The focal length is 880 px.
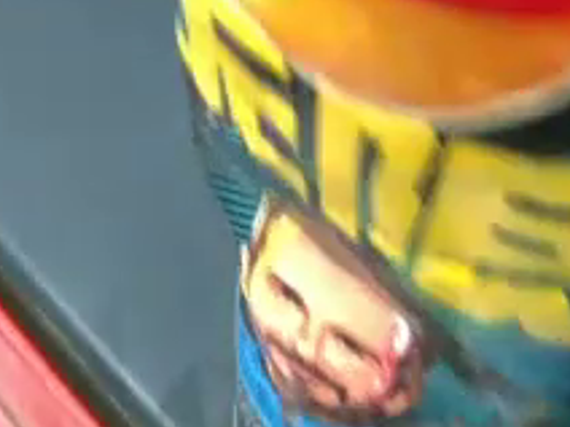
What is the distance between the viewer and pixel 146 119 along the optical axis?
24.0 cm

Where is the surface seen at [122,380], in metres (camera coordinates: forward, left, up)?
(0.200, 0.038, -0.039)

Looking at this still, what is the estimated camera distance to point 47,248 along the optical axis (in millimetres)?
220

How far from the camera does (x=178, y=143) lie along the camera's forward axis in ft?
0.77

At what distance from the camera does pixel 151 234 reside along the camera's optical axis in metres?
0.22

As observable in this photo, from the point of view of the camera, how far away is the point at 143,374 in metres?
0.20

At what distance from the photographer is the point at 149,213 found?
22.4 centimetres

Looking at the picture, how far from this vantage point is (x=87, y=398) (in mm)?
200

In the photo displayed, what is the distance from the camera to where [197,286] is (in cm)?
21.3

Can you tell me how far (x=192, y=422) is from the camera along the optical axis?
19.5 cm
